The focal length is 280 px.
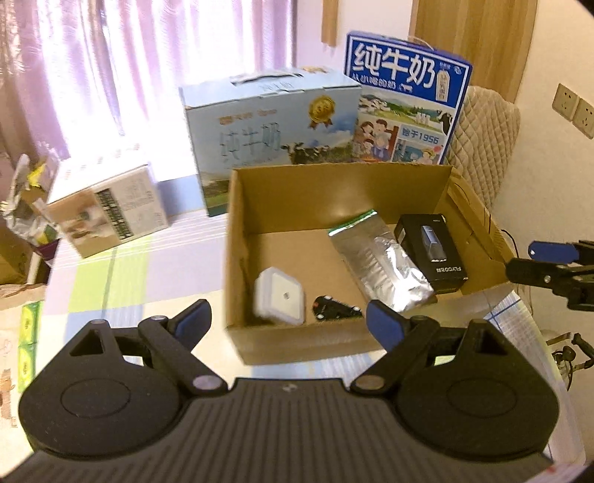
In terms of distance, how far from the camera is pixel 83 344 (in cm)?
6.7

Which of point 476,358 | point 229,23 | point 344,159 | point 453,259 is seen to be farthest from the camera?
point 229,23

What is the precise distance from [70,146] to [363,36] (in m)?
1.423

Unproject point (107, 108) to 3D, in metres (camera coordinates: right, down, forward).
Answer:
(-0.853, -0.596, 0.987)

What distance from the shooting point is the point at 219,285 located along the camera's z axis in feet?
1.232

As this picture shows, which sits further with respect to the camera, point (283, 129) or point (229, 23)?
point (229, 23)

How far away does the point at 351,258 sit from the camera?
1.267 ft

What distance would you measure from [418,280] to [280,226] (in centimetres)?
21.7

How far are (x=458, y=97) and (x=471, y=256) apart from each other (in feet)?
0.917

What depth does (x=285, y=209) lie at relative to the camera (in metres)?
0.400

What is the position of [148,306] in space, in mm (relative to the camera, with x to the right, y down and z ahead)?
(-199, 99, 346)

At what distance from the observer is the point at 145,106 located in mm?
1076

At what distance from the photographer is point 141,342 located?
0.080 m

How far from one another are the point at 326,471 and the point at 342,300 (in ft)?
1.111

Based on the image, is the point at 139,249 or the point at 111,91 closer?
the point at 139,249

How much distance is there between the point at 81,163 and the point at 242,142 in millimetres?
280

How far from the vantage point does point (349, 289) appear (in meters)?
0.374

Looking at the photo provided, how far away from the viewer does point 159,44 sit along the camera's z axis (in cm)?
88.9

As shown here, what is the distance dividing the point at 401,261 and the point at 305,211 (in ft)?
0.513

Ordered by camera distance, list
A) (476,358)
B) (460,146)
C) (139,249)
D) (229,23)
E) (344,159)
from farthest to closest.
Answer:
(229,23) → (460,146) → (344,159) → (139,249) → (476,358)

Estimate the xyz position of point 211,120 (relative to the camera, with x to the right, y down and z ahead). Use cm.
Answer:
(-10.3, -15.4, 33.6)

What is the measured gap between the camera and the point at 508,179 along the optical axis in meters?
0.723

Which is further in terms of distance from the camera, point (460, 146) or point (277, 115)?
point (460, 146)
